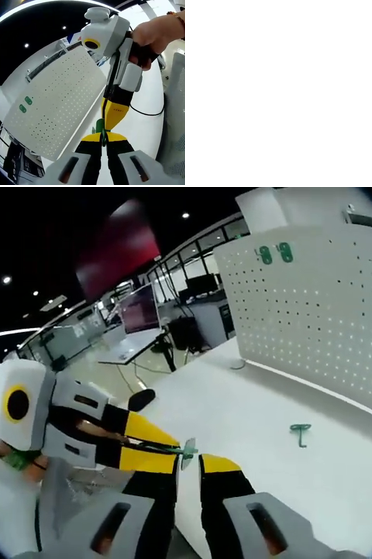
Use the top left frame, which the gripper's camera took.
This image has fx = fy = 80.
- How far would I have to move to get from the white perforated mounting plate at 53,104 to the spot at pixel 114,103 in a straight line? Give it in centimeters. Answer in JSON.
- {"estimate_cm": 37.5}
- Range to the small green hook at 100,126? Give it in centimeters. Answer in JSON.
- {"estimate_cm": 12.4}
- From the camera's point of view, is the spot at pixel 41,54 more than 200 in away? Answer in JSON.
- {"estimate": false}
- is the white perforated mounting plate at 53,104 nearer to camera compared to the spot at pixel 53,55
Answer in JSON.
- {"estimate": true}
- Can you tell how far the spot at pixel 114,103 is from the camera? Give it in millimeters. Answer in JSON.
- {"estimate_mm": 92}
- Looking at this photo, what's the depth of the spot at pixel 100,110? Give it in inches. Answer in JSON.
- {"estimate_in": 17.8}
